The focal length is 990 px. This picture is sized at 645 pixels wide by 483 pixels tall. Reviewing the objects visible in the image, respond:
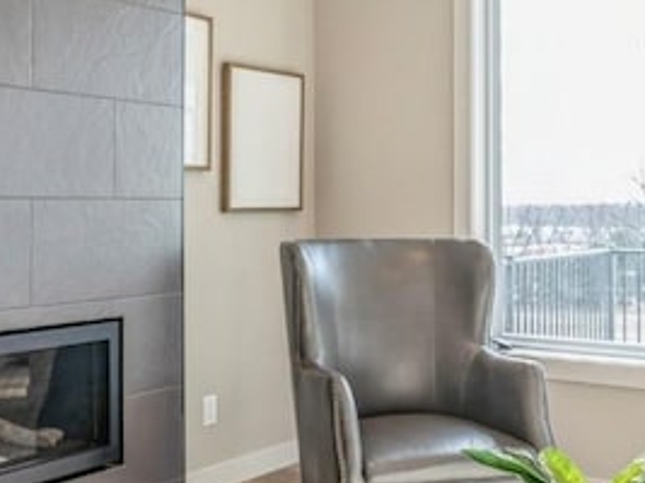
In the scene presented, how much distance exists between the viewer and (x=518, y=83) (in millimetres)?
4087

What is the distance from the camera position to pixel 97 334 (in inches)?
112

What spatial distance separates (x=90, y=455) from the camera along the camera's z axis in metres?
2.84

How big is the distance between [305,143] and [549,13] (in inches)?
47.2

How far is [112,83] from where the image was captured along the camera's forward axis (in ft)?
9.37

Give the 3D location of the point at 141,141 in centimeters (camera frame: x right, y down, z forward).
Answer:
(-55, -30, 296)

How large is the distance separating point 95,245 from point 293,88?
174cm

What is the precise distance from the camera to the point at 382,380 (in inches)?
132

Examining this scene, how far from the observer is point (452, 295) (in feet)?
11.4

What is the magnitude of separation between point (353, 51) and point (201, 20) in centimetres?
84

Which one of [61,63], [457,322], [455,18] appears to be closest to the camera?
[61,63]

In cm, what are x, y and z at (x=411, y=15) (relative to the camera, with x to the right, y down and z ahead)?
(38, -98, 423)

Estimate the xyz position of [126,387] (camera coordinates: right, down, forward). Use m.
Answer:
(-0.58, 0.43, 2.94)

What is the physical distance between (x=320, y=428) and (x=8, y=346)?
92cm

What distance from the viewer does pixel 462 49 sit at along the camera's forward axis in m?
4.09

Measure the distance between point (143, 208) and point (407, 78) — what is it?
168 cm

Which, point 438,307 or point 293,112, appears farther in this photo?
point 293,112

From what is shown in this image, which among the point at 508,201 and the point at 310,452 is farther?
the point at 508,201

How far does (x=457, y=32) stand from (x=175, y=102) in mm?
1512

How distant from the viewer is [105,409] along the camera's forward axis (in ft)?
9.50

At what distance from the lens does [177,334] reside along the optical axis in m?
3.12

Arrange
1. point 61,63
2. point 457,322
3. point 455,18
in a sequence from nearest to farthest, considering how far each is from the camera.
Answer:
point 61,63 → point 457,322 → point 455,18

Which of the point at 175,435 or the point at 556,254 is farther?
the point at 556,254
